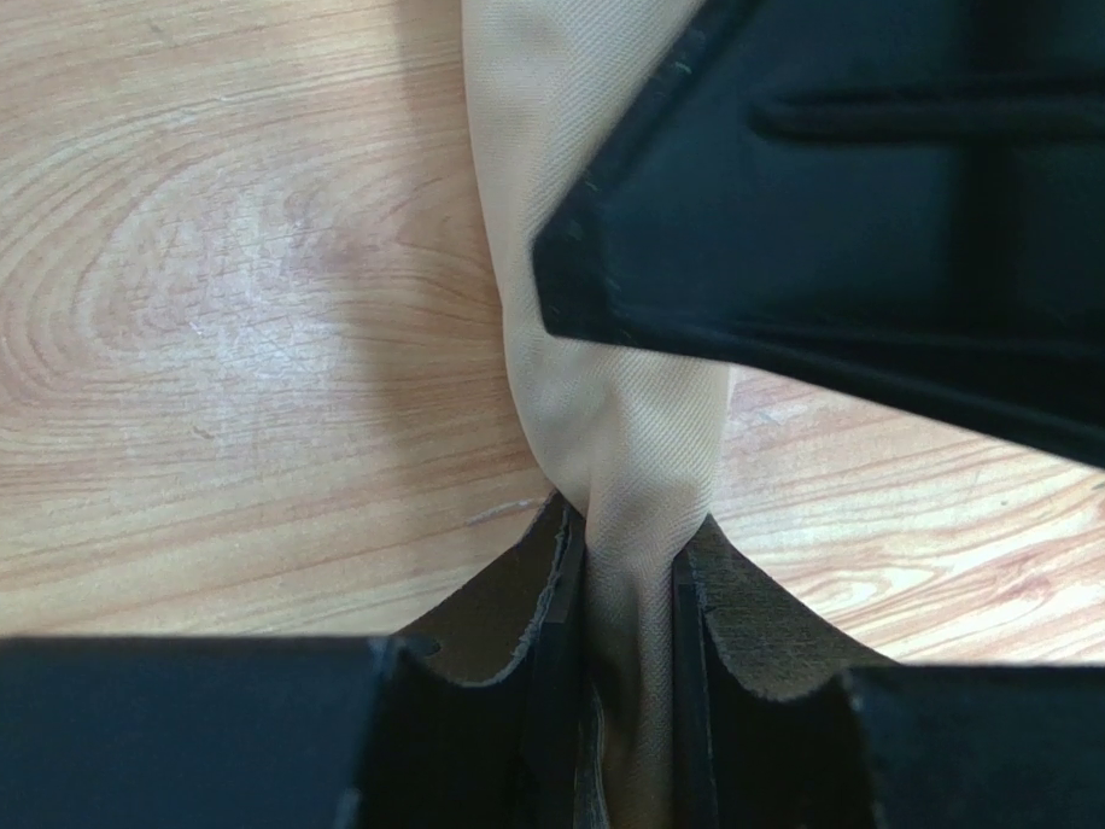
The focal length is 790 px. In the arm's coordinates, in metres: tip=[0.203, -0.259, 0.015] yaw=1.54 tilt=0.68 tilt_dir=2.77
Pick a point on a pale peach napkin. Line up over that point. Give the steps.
Pale peach napkin: at (611, 413)
Spot straight below the gripper: (616, 485)
Offset right in the picture ≈ -0.010 m
Offset up in the picture ≈ 0.025 m
Picture right, in the arm's axes = (cos(yaw), sin(yaw)) = (cos(1.54), sin(1.54)) = (0.031, 1.000)
Picture up, in the arm's axes = (-sin(yaw), cos(yaw)) = (-1.000, 0.031)
Move = offset right × picture right + offset up × picture up = -0.010 × (0.031, 1.000) + 0.025 × (-1.000, 0.031) = (-0.025, -0.009) m
New position = tip + move = (0.203, -0.259) + (-0.025, -0.009) = (0.178, -0.268) m
Length of the move = √((-0.025)² + (-0.009)²) = 0.027 m
Lined up before the move (within 0.02 m)? 0.027 ≥ 0.02, so no
